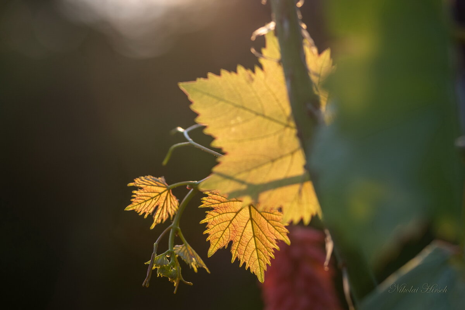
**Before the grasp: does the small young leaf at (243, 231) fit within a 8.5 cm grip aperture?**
yes

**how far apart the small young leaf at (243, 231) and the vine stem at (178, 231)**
3.4 cm

